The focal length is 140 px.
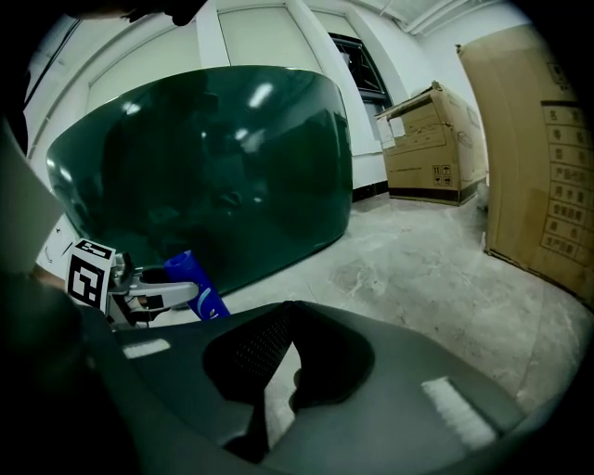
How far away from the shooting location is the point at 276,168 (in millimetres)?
291

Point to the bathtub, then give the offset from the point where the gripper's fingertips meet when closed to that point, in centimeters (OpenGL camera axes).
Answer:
(214,159), offset (-15.0, 20.2, -12.8)

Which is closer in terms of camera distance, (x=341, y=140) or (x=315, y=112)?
(x=315, y=112)

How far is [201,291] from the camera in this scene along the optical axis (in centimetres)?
19.3

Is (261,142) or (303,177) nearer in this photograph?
(261,142)

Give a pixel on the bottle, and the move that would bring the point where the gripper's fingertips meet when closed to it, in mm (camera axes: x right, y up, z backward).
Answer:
(209, 301), offset (-135, -58, -94)

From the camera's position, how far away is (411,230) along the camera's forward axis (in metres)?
0.380

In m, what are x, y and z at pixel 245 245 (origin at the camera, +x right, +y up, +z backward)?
(-0.116, -0.024, -0.320)

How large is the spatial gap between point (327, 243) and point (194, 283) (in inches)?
14.70

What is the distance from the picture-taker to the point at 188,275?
18.0cm

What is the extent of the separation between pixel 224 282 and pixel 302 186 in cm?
31.1

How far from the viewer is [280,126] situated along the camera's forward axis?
0.261 metres

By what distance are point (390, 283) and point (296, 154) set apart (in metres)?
0.339

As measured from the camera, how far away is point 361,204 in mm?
855

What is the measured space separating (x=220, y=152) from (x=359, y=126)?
1.090 meters

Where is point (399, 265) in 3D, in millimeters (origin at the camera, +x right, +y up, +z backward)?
(233, -68, -270)

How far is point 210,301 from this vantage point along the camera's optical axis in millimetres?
202

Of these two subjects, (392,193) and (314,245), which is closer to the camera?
(314,245)

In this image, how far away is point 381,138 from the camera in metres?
0.660
